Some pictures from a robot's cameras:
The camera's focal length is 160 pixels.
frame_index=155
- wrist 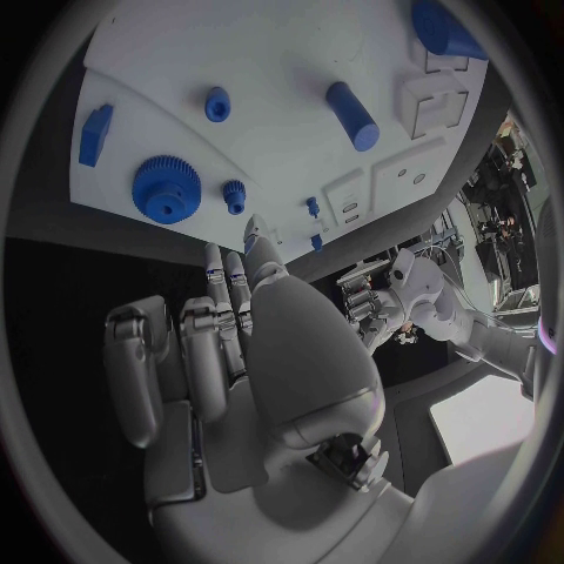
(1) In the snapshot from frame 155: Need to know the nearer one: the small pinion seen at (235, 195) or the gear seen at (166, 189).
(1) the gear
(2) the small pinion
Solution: (1)
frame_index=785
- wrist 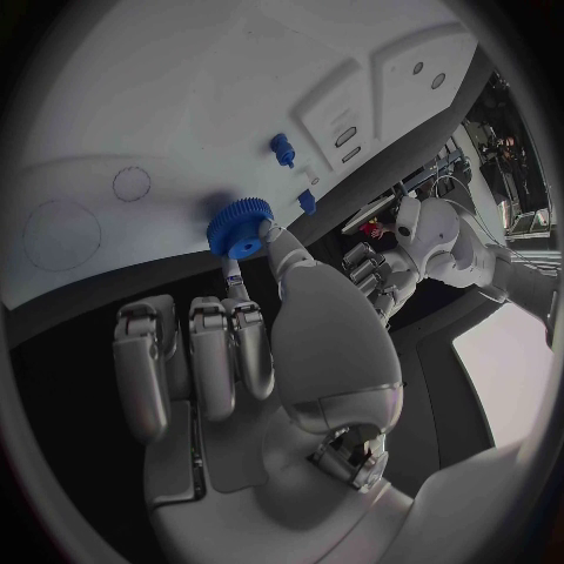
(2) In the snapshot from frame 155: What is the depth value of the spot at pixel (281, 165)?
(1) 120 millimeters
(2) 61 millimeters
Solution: (1)
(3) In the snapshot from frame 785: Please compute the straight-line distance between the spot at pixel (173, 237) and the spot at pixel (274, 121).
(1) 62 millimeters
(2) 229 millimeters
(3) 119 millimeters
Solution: (3)
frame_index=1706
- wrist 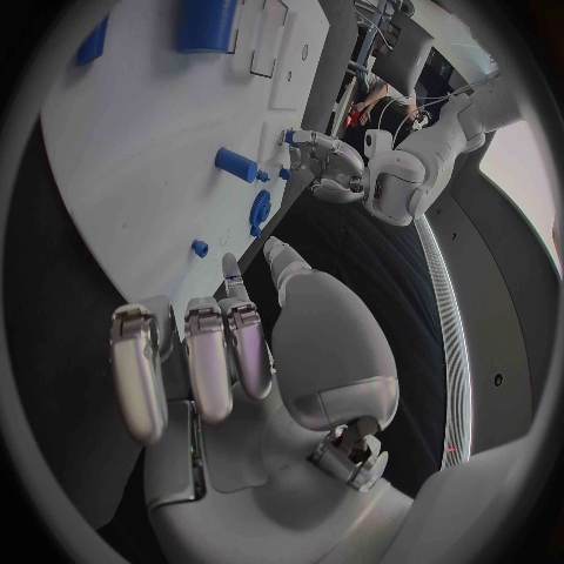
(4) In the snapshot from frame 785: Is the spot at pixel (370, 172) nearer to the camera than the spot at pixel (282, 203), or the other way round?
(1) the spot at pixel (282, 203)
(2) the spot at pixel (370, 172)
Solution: (1)
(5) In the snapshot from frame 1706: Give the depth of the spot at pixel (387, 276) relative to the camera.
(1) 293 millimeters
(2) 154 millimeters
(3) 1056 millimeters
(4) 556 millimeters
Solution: (3)
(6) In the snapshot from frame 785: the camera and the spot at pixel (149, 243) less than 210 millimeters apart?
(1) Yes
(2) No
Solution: (1)
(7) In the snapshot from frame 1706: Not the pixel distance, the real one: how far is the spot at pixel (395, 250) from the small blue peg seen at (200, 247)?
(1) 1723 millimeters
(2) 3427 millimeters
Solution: (1)
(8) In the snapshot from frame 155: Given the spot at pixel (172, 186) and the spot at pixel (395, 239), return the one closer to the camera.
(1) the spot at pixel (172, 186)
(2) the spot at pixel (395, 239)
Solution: (1)
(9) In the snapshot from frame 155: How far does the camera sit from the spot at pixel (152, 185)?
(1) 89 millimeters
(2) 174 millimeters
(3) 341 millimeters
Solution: (1)
